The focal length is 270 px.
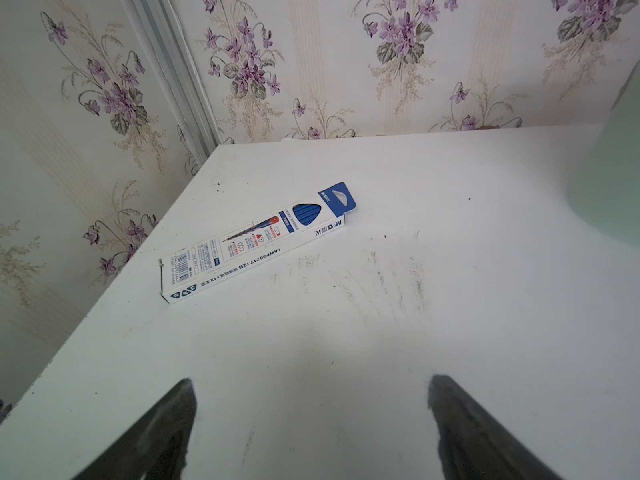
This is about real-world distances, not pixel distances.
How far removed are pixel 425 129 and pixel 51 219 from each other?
0.472 m

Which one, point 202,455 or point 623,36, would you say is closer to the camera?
point 202,455

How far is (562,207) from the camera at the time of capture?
253 millimetres

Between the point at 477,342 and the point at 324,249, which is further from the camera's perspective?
the point at 324,249

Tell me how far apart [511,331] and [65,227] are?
411mm

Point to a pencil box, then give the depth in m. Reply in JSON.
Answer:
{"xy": [257, 245], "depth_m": 0.260}

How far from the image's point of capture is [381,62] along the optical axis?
1.202 ft

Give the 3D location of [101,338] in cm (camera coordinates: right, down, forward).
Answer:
(-18.5, 7.7, 22.5)

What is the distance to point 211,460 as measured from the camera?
6.26 inches

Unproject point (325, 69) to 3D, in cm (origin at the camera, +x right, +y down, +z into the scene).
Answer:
(0.8, -22.9, 38.4)

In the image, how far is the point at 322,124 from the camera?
0.433 m

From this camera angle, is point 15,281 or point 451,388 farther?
point 15,281

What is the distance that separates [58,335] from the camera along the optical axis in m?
0.270

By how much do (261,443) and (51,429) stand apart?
0.150m

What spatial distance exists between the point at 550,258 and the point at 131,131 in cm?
47.3

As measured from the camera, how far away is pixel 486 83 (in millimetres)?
361

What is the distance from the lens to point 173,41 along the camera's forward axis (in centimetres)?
37.1

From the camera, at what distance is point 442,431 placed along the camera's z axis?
0.092 metres
